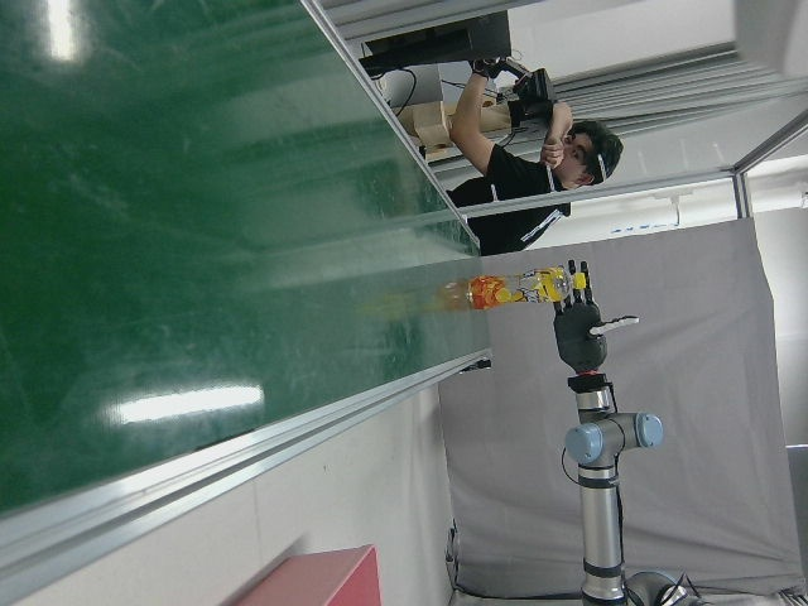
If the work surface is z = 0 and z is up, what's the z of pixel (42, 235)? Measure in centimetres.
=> 0.0 centimetres
